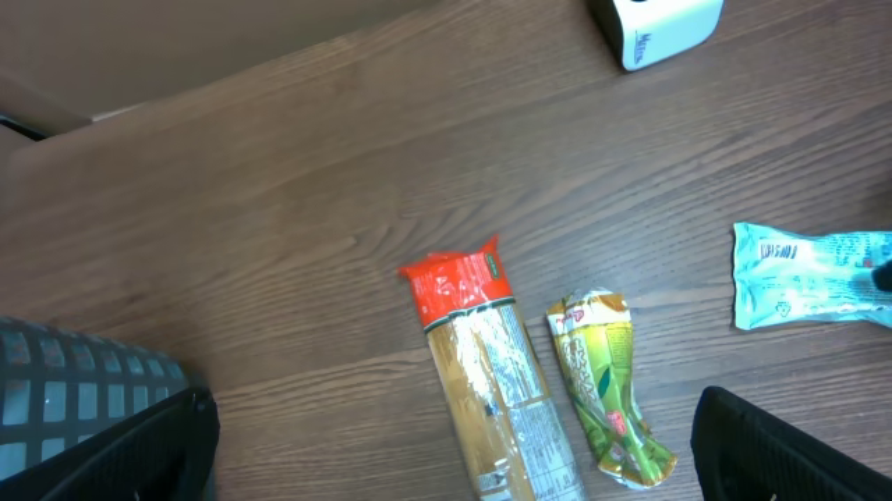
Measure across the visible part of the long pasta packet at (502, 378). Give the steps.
True size ≈ 7.8 cm
Edges: (446, 397), (539, 366)
Apparent size = √((539 - 446)² + (397 - 366)²) = 98 px
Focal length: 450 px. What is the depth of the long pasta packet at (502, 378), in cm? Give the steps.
Depth = focal length × true size / apparent size = 450 × 7.8 / 98 = 35.8 cm
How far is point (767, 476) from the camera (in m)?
0.066
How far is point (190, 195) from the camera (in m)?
0.521
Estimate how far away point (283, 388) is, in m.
0.429
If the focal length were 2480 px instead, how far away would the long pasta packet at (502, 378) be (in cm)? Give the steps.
Depth = focal length × true size / apparent size = 2480 × 7.8 / 98 = 197.4 cm
